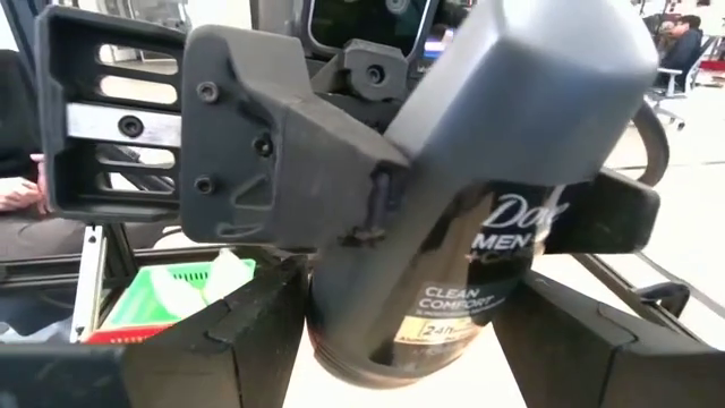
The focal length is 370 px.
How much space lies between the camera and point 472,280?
0.074 metres

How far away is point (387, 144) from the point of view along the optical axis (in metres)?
0.068

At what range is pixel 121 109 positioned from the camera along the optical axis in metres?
0.091

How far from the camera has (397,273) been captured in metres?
0.074

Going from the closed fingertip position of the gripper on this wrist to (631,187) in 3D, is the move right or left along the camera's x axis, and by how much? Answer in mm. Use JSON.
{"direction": "right", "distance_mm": 57}

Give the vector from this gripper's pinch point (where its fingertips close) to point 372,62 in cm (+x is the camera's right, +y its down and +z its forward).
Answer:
(-0.8, -6.7, 1.6)

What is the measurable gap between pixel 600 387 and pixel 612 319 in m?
0.013

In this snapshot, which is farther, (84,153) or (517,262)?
(84,153)

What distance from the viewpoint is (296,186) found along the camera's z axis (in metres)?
0.074

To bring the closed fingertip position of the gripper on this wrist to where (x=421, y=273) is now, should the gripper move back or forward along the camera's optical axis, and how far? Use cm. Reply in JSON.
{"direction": "back", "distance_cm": 3.7}

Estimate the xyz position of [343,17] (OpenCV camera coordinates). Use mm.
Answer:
(-7, -69, 134)

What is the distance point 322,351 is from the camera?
93mm

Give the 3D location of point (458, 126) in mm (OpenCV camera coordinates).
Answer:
(15, -13, 60)

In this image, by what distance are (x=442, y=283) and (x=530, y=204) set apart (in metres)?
0.023

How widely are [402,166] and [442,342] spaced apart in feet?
0.142

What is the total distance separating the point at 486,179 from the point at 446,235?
1.3 cm

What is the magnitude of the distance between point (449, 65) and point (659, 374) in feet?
0.182

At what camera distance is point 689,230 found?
93.84 inches

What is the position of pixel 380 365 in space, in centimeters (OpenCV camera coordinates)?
(0.4, 3.7, 8.6)

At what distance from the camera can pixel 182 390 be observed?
0.045 m

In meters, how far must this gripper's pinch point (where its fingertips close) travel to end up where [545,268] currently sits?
0.577

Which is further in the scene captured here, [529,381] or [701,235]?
[701,235]

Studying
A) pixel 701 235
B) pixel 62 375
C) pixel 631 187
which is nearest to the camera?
pixel 62 375

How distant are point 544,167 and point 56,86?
110mm

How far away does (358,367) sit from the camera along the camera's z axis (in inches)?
3.47

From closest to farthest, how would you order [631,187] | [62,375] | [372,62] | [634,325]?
[62,375] < [634,325] < [631,187] < [372,62]

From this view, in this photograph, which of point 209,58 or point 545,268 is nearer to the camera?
point 209,58
